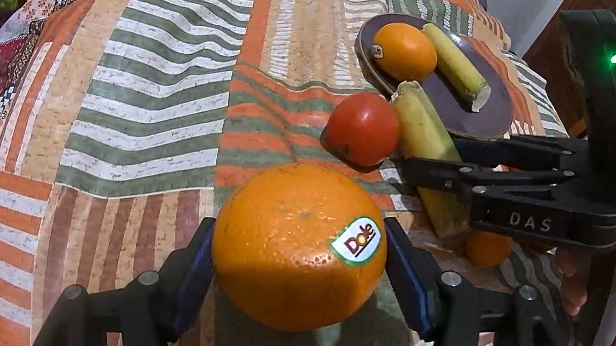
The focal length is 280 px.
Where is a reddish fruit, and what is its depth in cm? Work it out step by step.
Pixel: (360, 133)
Endpoints: (344, 160), (383, 99)
Size in the image = √((383 − 344)² + (160 − 99)²) = 72 px
Physical size ≈ 4.9 cm
Distance = focal length × physical size / size in the image = 280 × 4.9 / 72 = 19.1 cm
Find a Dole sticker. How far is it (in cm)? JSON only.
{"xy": [358, 241], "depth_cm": 8.3}
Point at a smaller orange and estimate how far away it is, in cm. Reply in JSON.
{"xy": [485, 250], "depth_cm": 14.6}
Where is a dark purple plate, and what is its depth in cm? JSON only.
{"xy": [488, 123], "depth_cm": 24.4}
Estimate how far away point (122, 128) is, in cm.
17.4
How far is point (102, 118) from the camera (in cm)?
16.6
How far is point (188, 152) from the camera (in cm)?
15.9
